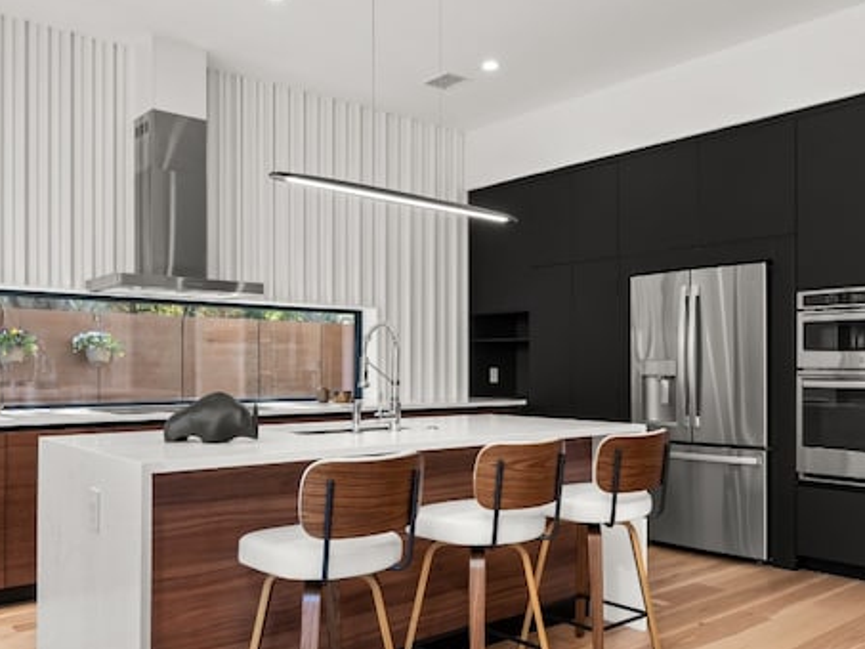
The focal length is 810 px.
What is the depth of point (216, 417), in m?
2.744
